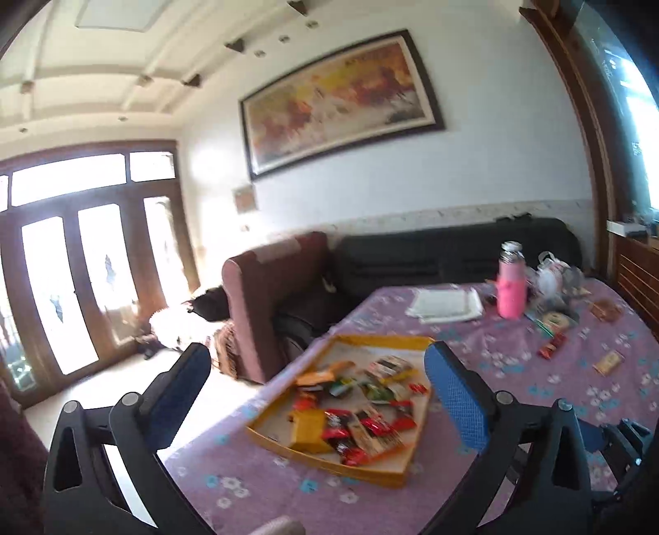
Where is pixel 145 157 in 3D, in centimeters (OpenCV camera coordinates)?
(-225.8, -148.6, 254.5)

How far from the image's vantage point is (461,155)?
4.829ft

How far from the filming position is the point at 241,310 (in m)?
1.465

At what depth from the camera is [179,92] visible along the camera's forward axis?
2.130 metres

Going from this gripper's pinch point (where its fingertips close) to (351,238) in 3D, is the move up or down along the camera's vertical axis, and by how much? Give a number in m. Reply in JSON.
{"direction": "up", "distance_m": 0.278}

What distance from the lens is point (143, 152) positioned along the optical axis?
250.4 centimetres

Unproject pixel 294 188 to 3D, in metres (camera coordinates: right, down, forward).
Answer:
(-0.205, -0.750, 2.243)

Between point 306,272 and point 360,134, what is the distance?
46.24 inches

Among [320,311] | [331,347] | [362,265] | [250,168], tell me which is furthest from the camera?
[250,168]

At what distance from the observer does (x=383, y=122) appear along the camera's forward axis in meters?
1.681

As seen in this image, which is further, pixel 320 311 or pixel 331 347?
pixel 320 311

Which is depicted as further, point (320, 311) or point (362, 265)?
point (362, 265)

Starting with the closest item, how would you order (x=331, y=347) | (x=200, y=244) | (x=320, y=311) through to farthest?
(x=331, y=347) < (x=320, y=311) < (x=200, y=244)

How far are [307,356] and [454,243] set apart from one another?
52.46 inches

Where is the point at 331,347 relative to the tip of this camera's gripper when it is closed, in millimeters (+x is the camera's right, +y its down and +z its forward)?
(31, 134, 406)

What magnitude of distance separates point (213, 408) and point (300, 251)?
49.26 inches

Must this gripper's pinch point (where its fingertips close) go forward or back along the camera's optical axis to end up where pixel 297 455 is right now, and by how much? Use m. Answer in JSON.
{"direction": "forward", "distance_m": 0.124}

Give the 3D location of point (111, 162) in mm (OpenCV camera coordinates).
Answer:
(-2515, -1319, 2129)

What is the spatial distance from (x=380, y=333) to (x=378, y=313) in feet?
0.429

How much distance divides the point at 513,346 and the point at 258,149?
101.17 inches

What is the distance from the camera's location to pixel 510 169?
130.4 cm

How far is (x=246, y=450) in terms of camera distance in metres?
0.293

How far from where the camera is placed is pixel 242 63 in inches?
76.91

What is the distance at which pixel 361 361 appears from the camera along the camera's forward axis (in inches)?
19.56

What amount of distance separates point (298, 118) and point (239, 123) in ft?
2.640

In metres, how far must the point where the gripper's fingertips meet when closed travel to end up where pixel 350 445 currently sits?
0.242
